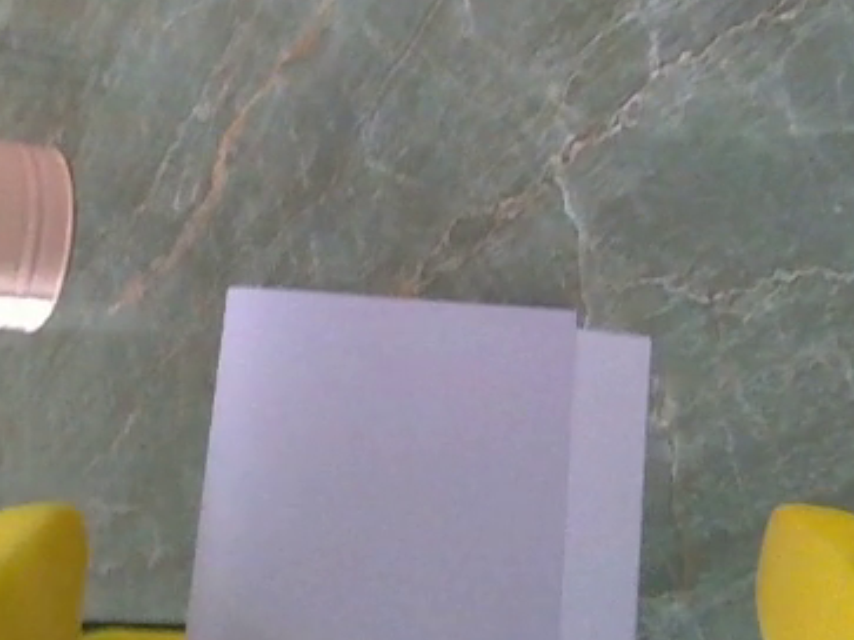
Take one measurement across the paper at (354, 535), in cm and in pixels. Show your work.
True span ≈ 9.4 cm
Opposite edges: (201, 526), (635, 552)
Span in the image = √((635 - 201)² + (552 - 526)²) = 435 px
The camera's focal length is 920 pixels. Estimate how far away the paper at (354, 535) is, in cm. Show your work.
Depth = focal length × true span / span in the image = 920 × 9.4 / 435 = 19.9 cm
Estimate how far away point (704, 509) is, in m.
0.174
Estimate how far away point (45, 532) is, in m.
0.084
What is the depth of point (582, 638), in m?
0.189
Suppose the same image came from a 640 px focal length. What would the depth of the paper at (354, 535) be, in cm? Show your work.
Depth = focal length × true span / span in the image = 640 × 9.4 / 435 = 13.8 cm
